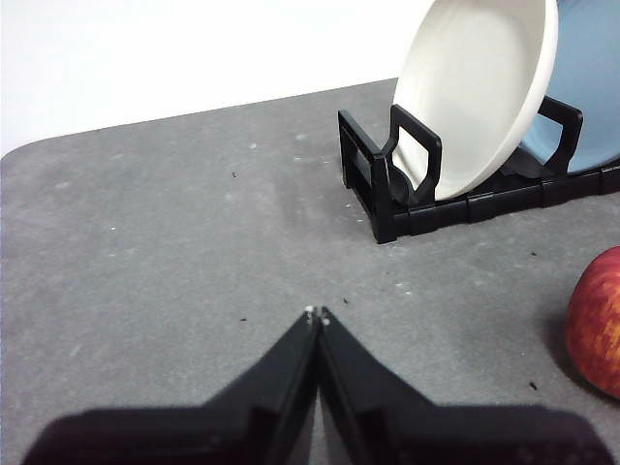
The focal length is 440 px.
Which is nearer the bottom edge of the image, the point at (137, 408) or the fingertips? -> the point at (137, 408)
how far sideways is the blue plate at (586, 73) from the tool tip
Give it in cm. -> 24.9 centimetres to the right
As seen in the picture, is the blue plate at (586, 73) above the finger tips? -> yes
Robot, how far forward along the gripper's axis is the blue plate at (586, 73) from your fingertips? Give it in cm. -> ~32.1 centimetres
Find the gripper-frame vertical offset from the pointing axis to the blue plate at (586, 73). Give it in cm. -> 6.8 centimetres up
